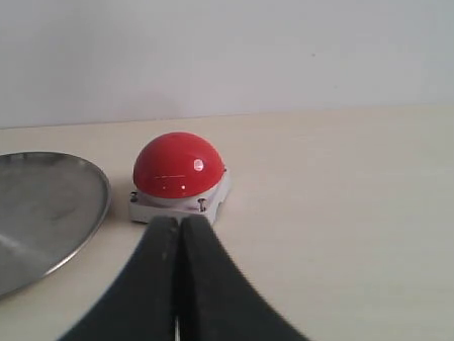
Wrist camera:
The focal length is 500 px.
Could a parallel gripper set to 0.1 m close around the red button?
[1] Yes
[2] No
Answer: [1]
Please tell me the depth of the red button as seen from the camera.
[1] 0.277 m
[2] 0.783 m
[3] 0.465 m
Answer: [3]
